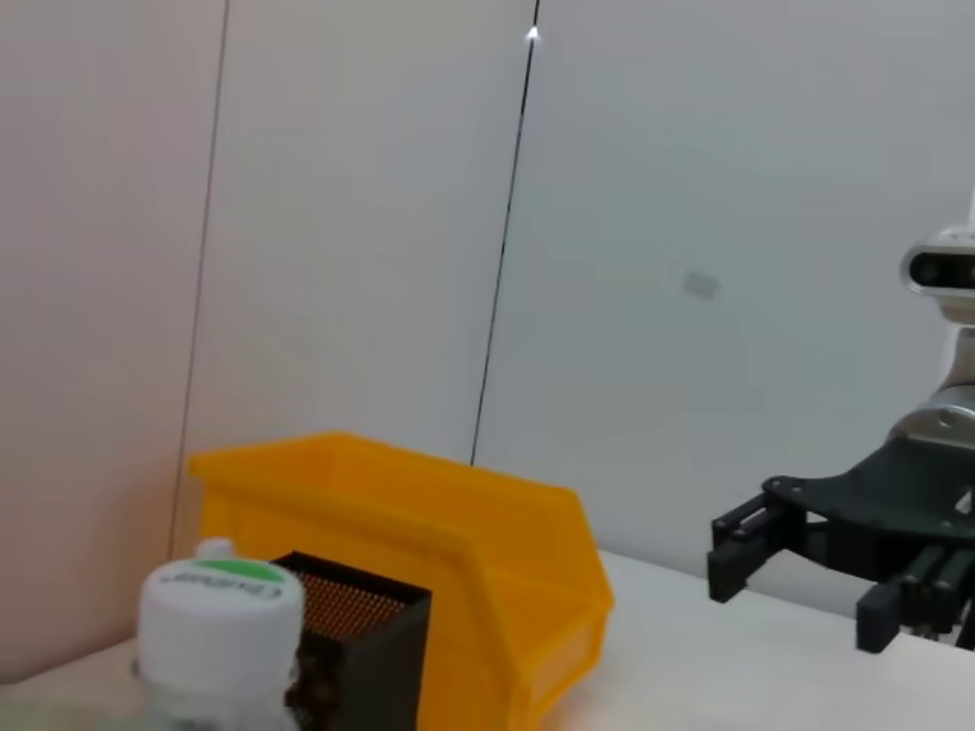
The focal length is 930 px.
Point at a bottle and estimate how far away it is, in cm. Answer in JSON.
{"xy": [221, 616], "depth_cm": 17.8}
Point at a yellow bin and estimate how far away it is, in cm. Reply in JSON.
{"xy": [503, 549], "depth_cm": 57.5}
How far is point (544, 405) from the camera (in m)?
0.907
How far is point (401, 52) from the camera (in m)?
0.711
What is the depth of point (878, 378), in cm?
78.9
